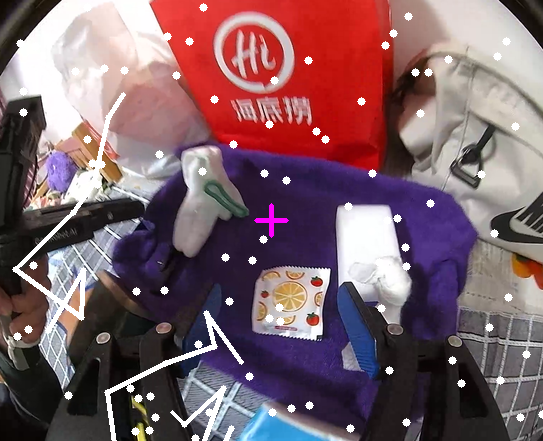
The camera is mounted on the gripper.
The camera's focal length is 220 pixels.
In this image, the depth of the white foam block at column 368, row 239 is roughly 16.3 centimetres.
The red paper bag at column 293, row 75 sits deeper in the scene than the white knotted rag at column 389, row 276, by 3.9 centimetres.
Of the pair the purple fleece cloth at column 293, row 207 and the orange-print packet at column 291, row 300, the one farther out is the purple fleece cloth.
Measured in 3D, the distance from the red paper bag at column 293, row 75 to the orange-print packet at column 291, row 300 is 19.5 centimetres.
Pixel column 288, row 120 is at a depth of 20.8 centimetres.
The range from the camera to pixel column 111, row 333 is 13.6 centimetres.
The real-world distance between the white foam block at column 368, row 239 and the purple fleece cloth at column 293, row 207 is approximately 9.5 centimetres.
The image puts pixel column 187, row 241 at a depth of 21.9 centimetres.
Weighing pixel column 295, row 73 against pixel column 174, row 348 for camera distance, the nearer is pixel column 174, row 348.
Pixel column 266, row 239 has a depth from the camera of 22.1 centimetres.
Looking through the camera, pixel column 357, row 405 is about 10.2 centimetres away.
